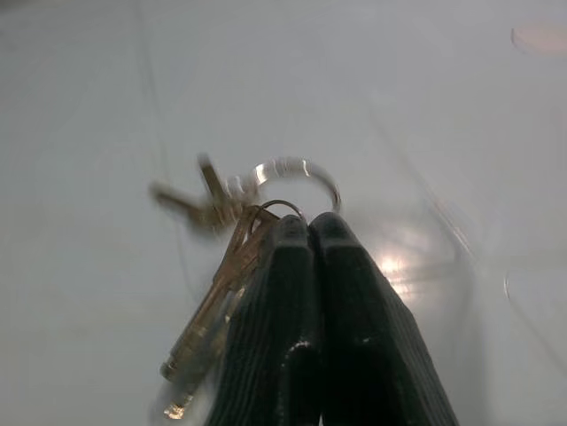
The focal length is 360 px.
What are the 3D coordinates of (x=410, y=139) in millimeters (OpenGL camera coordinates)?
(62, 34, -173)

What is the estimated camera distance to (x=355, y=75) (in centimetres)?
20.8

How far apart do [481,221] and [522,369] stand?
5.6 centimetres

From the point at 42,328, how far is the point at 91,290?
1.7cm

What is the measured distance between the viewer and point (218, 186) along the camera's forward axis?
14.8cm

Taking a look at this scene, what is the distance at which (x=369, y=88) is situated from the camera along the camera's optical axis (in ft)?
0.659

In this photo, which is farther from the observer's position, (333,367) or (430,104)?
(430,104)

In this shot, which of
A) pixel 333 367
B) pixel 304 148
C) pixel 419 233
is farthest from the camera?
pixel 304 148

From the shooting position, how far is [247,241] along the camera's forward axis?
0.132 meters

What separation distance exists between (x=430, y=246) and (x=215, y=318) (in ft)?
0.271

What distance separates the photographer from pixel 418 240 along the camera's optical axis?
137mm

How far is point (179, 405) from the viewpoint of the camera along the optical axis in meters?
0.101

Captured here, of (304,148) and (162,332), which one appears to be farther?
(304,148)

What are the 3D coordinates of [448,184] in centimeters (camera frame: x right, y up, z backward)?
(7.2, 1.1, -15.5)

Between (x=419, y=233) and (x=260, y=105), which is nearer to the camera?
(x=419, y=233)

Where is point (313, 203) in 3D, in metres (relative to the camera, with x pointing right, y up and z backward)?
(0.012, 0.003, -0.143)

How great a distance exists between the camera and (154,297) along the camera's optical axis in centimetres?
12.1

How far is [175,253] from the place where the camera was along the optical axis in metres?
0.131

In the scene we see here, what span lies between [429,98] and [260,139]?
0.099m

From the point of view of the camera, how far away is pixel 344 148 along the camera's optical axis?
16.7 centimetres

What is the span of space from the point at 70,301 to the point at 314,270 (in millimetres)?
94

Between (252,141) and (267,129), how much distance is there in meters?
0.012

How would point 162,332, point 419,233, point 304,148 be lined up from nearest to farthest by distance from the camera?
point 162,332
point 419,233
point 304,148
